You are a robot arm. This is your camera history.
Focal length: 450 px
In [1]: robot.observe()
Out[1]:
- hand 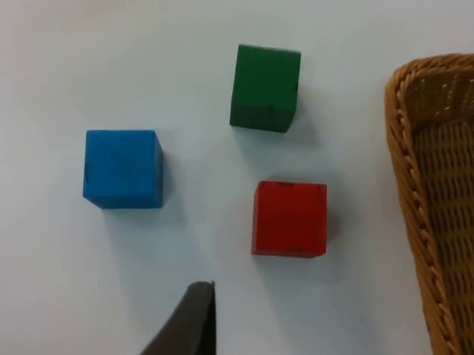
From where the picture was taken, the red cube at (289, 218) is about 0.31m away.
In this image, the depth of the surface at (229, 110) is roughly 0.38m.
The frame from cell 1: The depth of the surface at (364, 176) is 0.37m.
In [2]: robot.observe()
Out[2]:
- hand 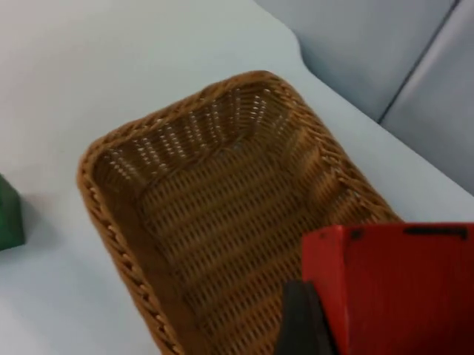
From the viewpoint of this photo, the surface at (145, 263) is 0.34m away.
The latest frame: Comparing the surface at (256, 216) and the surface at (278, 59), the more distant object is the surface at (278, 59).
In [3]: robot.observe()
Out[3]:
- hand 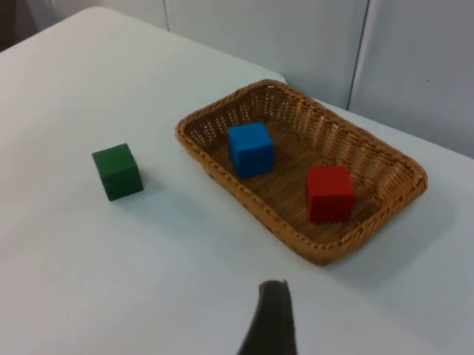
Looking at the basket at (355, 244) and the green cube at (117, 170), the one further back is the green cube.
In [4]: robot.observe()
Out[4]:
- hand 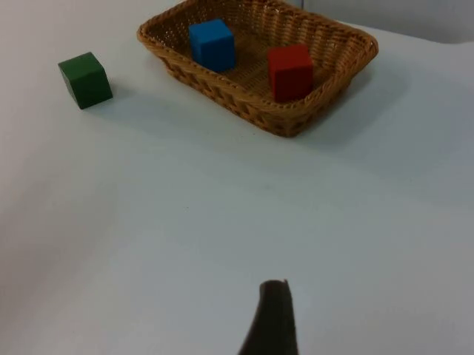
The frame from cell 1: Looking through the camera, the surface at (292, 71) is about 0.34m away.
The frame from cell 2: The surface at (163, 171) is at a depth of 0.40m.
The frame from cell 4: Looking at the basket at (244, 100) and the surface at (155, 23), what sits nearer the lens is the basket at (244, 100).
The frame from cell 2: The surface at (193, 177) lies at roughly 0.41m from the camera.
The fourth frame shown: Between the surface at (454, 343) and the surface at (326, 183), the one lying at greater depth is the surface at (326, 183).
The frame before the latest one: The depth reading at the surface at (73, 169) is 0.65m.
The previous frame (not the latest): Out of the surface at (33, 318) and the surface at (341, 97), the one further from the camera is the surface at (341, 97).
